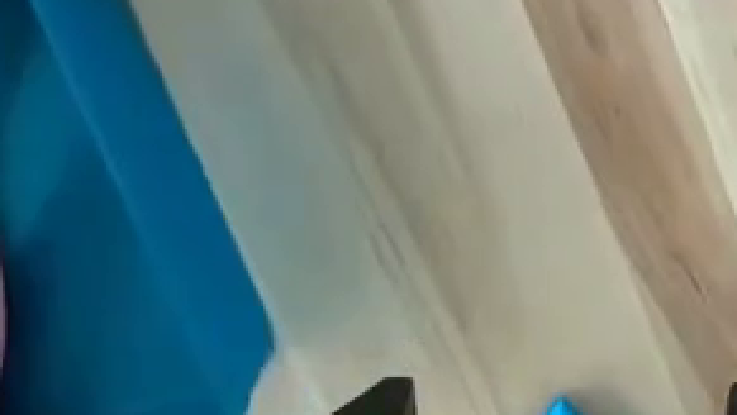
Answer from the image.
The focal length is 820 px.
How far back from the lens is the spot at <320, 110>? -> ~12.5 inches.
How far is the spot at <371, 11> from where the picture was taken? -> ~12.1 inches.
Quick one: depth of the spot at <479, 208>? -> ~12.2 inches.
